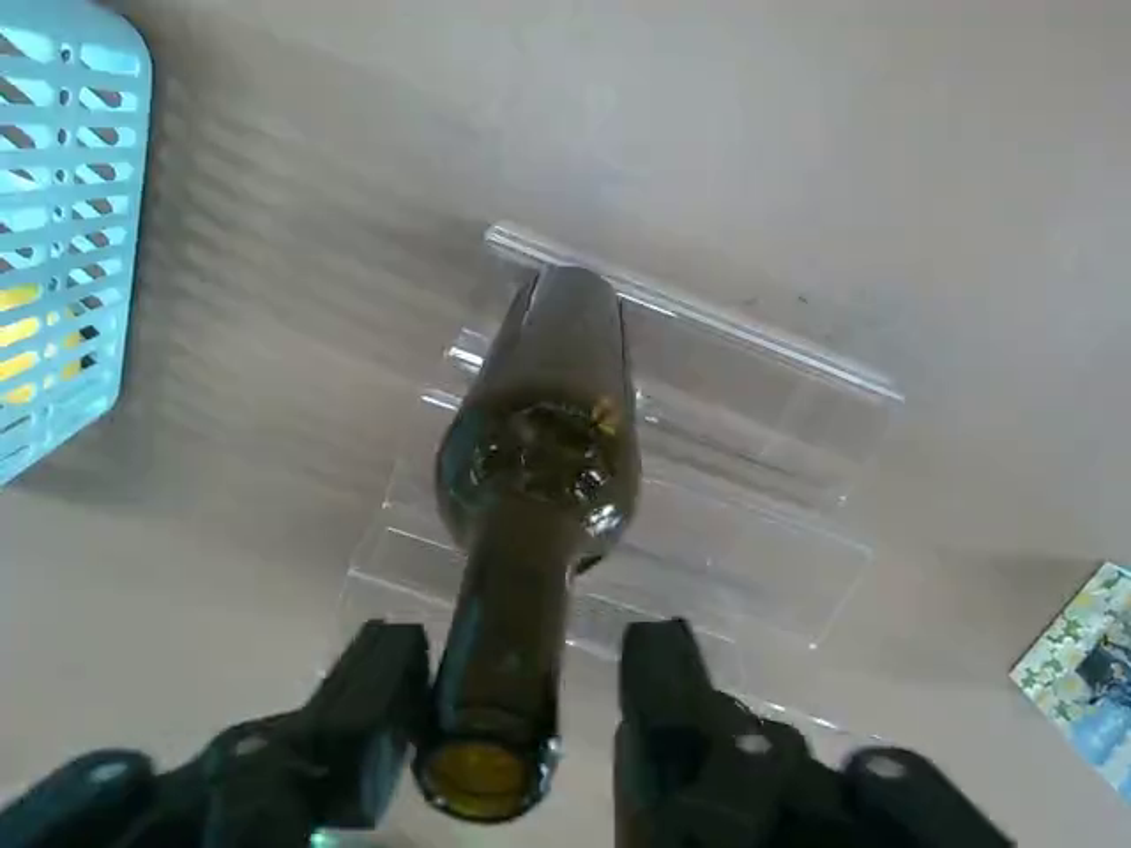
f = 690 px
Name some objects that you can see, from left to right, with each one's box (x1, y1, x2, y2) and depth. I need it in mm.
- light blue plastic basket: [0, 0, 152, 486], 332 mm
- yellow object: [0, 284, 41, 313], 332 mm
- yellow object: [0, 316, 41, 348], 343 mm
- yellow object: [0, 352, 39, 382], 357 mm
- clear acrylic rack: [339, 224, 903, 693], 481 mm

